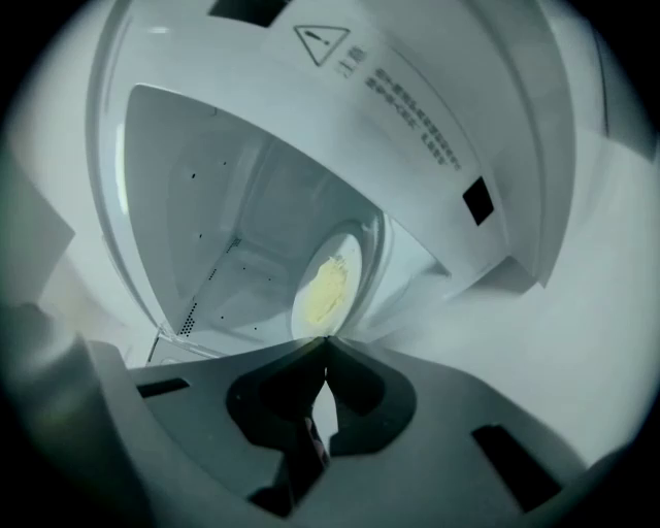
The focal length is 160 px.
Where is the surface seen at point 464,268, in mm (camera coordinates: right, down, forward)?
(82, 4, 79)

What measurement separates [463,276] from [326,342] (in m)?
0.10

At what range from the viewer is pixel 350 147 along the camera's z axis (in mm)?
41

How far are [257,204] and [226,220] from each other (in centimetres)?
6.8

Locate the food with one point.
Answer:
[327,288]

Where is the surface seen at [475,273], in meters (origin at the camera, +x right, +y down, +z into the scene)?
(0.099, 0.008, 0.084)

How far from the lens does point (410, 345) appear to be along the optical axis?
130mm

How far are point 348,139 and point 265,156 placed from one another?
25.8cm

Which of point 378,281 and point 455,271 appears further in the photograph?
point 378,281

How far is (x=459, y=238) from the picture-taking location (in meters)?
0.06

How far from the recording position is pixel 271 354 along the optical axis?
0.236 ft

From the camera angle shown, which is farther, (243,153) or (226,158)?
(243,153)

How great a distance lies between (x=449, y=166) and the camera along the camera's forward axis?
4.1 centimetres

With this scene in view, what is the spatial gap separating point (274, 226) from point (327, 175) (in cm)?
15.0

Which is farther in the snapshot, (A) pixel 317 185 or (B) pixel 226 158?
(A) pixel 317 185

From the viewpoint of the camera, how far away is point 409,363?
0.07 m

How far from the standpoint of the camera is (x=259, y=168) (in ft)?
0.77

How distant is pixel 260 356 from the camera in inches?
2.68
